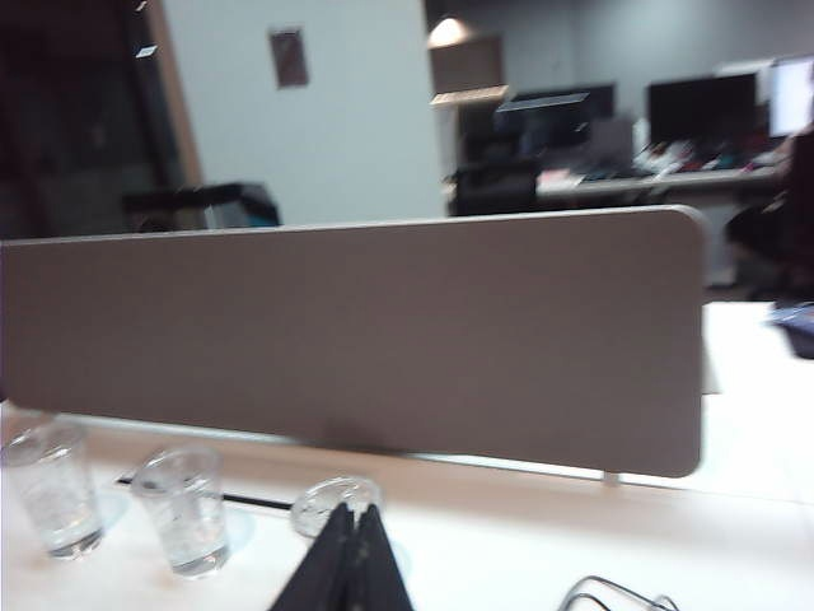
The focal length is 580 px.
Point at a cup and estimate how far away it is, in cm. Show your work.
Pixel: (176, 484)
Edges: (173, 448), (184, 575)
Size in pixels = √((184 - 173)² + (575 - 448)²) = 127 px
True size ≈ 14.0 cm
Distance = focal length · true size / size in pixels = 580 · 14.0 / 127 = 63.9 cm
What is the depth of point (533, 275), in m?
0.668
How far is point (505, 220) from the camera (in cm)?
65.8
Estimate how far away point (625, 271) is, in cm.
63.1
